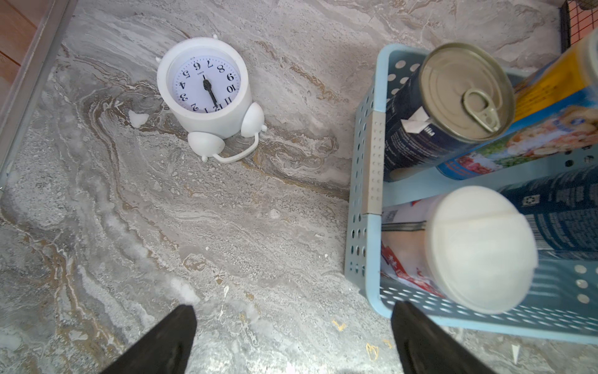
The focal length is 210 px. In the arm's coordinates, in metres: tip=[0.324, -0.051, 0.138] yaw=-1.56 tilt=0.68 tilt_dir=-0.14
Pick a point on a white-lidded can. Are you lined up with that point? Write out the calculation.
White-lidded can: pixel (459, 251)
Where the gripper would land, going straight down: (279, 269)
Gap right in the picture ~ 0.091 m
Gap up in the picture ~ 0.023 m
Picture right, in the arm's axes = (cos(yaw), sin(yaw)) = (cos(-1.56), sin(-1.56)) = (0.011, -1.000)
Picture up, in the arm's axes = (-sin(yaw), cos(yaw)) = (1.000, 0.011)
Move = gap right * picture right + gap up * picture up = 0.091 * (0.011, -1.000) + 0.023 * (1.000, 0.011) = (0.024, -0.091) m
Goal = tip + move = (0.324, -0.051) + (0.024, -0.091) = (0.348, -0.142) m
Length of the move = sqrt(0.024**2 + (-0.091)**2) = 0.094 m
Lined up (within 0.02 m)? 0.094 >= 0.02, so no
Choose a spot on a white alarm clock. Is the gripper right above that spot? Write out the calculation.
White alarm clock: pixel (202, 69)
Where the gripper would land, going straight down: (279, 269)
Gap right in the picture ~ -0.084 m
Gap up in the picture ~ 0.190 m
Picture right, in the arm's axes = (cos(yaw), sin(yaw)) = (cos(-1.56), sin(-1.56)) = (0.011, -1.000)
Picture up, in the arm's axes = (-sin(yaw), cos(yaw)) = (1.000, 0.011)
Move = gap right * picture right + gap up * picture up = -0.084 * (0.011, -1.000) + 0.190 * (1.000, 0.011) = (0.189, 0.086) m
Goal = tip + move = (0.324, -0.051) + (0.189, 0.086) = (0.513, 0.035) m
Length of the move = sqrt(0.189**2 + 0.086**2) = 0.208 m
Lined up (within 0.02 m)? 0.208 >= 0.02, so no
